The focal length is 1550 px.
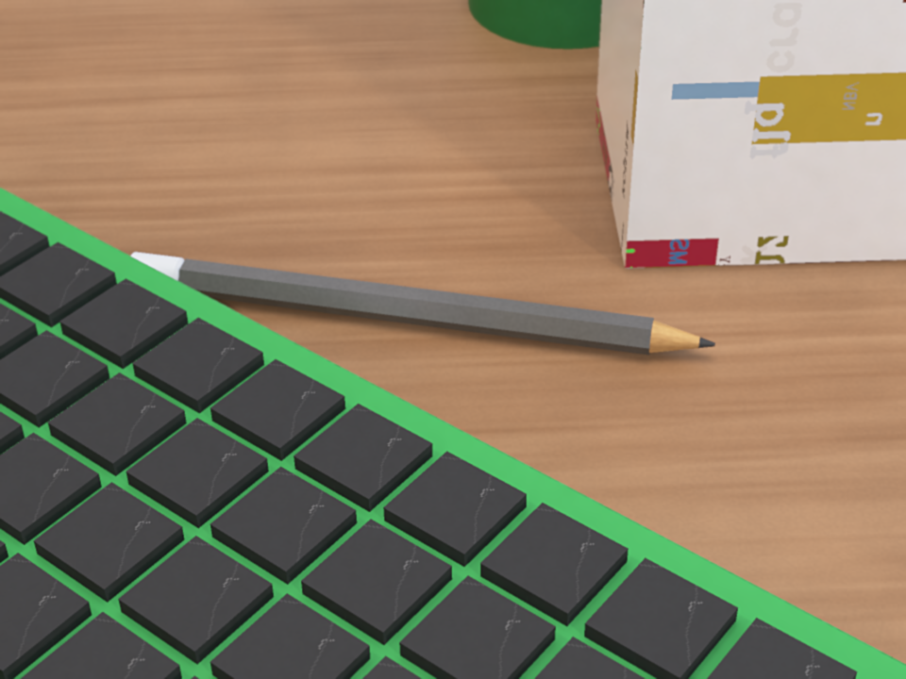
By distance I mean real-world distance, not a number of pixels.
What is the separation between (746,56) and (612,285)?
0.054 meters

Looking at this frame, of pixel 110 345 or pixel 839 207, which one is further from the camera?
pixel 839 207

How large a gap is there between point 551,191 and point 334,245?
0.050 m

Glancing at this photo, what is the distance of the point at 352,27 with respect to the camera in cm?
39.6

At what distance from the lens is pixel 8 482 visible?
9.74 inches

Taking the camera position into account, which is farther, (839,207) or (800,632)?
(839,207)

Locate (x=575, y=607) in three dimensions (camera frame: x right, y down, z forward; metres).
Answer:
(0.018, 0.039, 0.227)

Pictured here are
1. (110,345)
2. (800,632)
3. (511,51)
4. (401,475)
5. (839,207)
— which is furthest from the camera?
(511,51)

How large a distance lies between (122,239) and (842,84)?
0.149 meters

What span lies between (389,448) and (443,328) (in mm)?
55

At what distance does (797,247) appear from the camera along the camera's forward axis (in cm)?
31.4

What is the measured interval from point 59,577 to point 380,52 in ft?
0.622

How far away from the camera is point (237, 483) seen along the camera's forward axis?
247 mm

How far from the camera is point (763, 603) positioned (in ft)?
0.755

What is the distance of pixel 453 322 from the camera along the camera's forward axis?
11.73 inches

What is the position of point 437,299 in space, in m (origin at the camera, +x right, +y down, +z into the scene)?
(-0.003, -0.008, 0.299)

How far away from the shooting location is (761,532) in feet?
0.853

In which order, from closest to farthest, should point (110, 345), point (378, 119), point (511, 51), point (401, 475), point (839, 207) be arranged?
point (401, 475) < point (110, 345) < point (839, 207) < point (378, 119) < point (511, 51)

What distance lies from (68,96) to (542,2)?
0.383 ft

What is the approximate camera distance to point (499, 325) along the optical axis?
0.972 ft

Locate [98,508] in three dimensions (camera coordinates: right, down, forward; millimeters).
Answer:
(-55, 26, 243)

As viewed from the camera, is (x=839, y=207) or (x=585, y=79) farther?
(x=585, y=79)

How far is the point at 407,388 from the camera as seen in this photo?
0.289 metres
